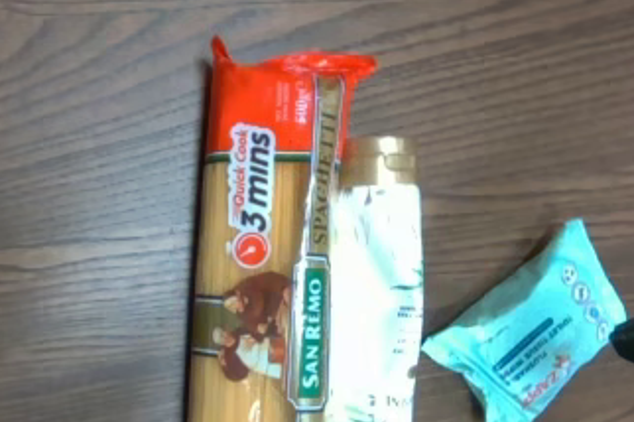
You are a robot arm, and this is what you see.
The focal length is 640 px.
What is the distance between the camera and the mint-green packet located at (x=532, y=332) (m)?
0.390
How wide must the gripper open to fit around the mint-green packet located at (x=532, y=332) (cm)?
7.0
